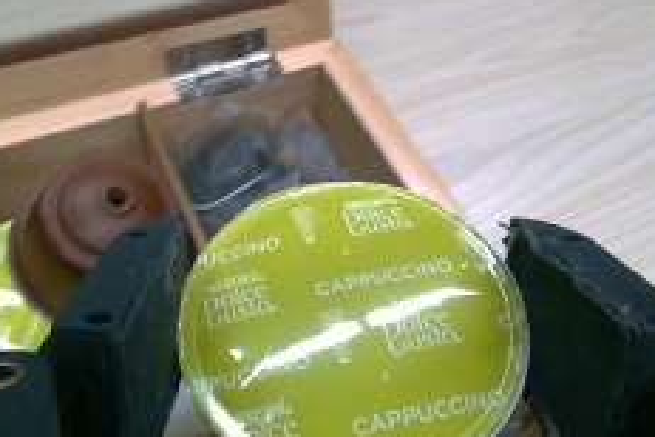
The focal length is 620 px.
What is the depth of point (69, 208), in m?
0.164
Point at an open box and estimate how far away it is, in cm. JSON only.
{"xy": [120, 75], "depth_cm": 21.4}
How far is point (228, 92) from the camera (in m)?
0.222
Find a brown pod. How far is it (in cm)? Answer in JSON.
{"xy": [89, 214], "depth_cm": 16.5}
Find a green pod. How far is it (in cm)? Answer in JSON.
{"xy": [353, 333], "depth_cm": 8.7}
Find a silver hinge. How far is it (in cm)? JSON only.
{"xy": [219, 63], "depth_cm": 22.5}
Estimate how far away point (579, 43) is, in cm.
36.9
